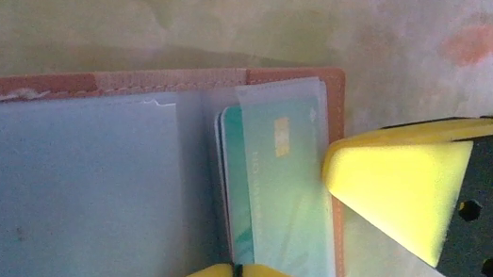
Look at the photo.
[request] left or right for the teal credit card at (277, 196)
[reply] The teal credit card at (277, 196)? right.
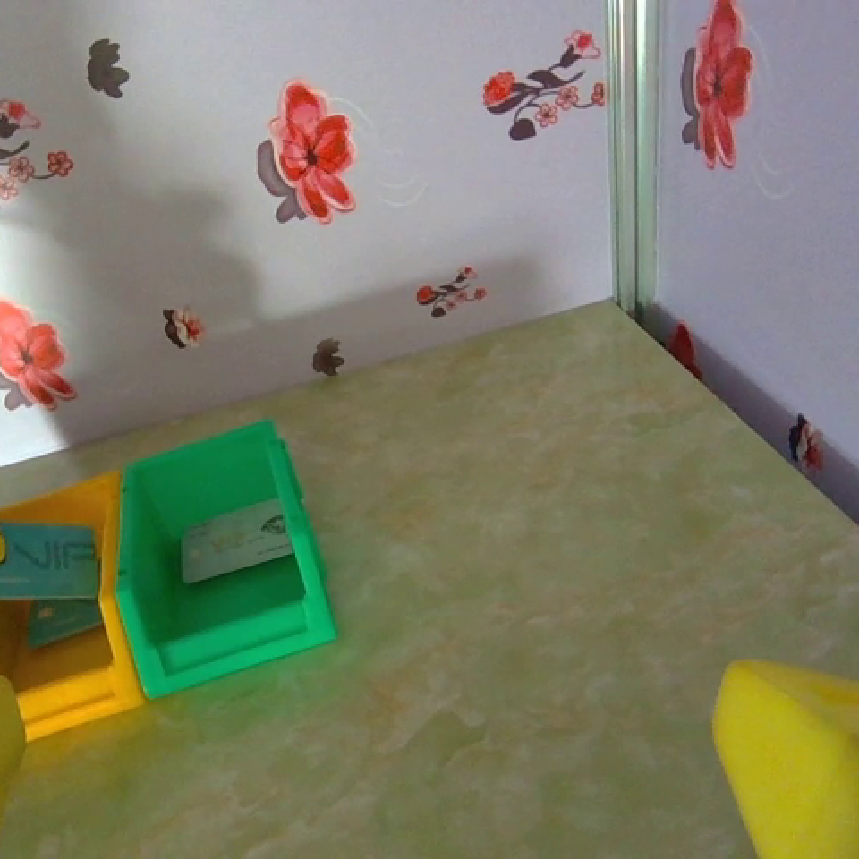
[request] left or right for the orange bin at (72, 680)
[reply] The orange bin at (72, 680)? left.
